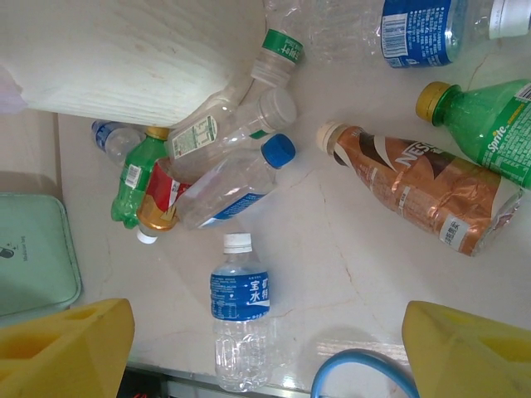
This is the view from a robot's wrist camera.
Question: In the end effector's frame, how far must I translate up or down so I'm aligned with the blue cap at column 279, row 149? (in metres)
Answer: down 0.029 metres

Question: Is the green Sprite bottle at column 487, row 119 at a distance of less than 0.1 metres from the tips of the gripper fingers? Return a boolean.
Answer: false

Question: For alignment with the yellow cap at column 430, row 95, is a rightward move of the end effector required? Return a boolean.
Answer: true

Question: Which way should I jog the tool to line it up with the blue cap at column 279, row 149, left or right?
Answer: right

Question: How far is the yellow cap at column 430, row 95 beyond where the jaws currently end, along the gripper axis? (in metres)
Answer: 0.183 metres

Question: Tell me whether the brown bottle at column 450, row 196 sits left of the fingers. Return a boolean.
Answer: false

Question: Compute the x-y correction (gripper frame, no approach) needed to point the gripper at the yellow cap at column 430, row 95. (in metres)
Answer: right 0.121 metres, then up 0.032 metres

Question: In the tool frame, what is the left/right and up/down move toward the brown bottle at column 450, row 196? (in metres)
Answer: right 0.118 metres, then down 0.020 metres

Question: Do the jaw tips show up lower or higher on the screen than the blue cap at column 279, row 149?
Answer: lower

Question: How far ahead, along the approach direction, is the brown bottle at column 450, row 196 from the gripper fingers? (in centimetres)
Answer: 11.9 centimetres

